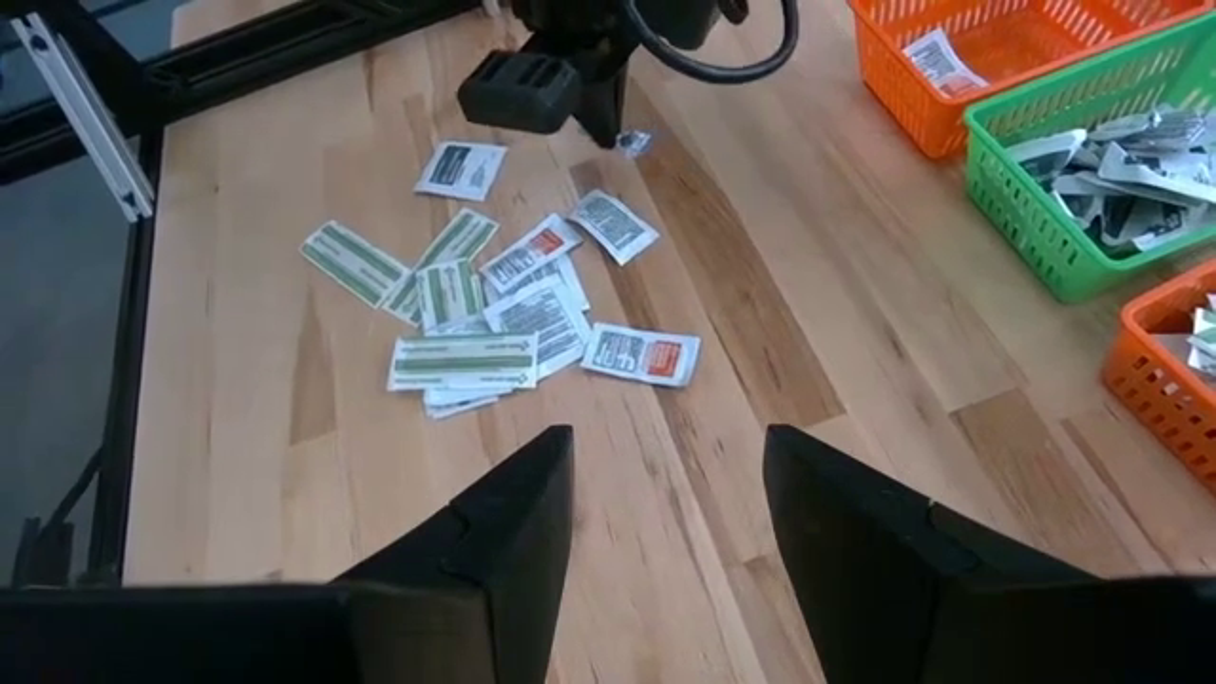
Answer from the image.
### depth from camera for the green basket @ (1159, 73)
(in cm) Return JSON.
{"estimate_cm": 33.7}

### How do the green-and-white strip packet @ (339, 253) and the white packet @ (635, 354) compare, which is closer to the camera? Return JSON.
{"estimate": "white packet"}

### In the real world, how long is the white packet @ (635, 354)? (in cm) Return JSON.
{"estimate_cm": 6.2}

### Judging by the image, how wide do you think the white packet @ (635, 354) is? (in cm) Return JSON.
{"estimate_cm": 2.9}

### Give me the width of the green-and-white strip packet @ (339, 253), please. (in cm) Return JSON.
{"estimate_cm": 3.2}

